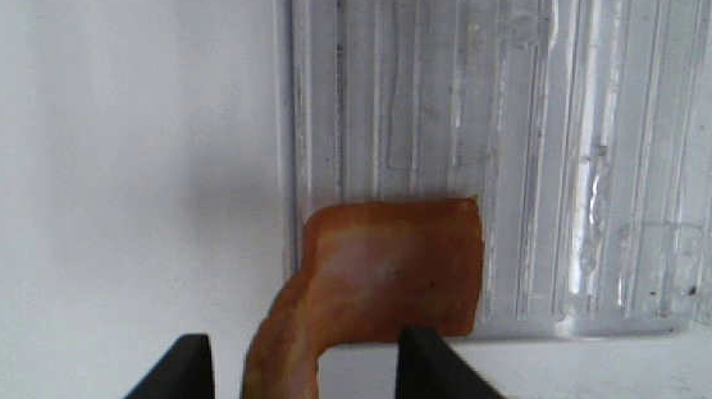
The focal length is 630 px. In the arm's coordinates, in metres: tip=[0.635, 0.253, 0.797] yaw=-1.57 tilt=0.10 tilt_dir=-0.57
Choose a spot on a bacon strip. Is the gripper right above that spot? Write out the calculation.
Bacon strip: pixel (366, 289)
Spot straight below the gripper: (299, 375)
Gap right in the image ≈ 0.024 m
Gap up in the image ≈ -0.009 m (measured parallel to the ground, though from here the point appears above the landing spot)
Image right, in the arm's axes = (cos(yaw), sin(yaw)) = (cos(-1.57), sin(-1.57)) = (0.001, -1.000)
Image up, in the arm's axes = (-sin(yaw), cos(yaw)) = (1.000, 0.001)
Move = gap right · image right + gap up · image up = 0.024 · (0.001, -1.000) + (-0.009) · (1.000, 0.001) = (-0.009, -0.024) m
Target = tip + move = (0.635, 0.253) + (-0.009, -0.024) = (0.626, 0.229) m
Distance to move = √((-0.009)² + (-0.024)²) = 0.026 m
Lined up (within 0.02 m)? 0.026 ≥ 0.02, so no
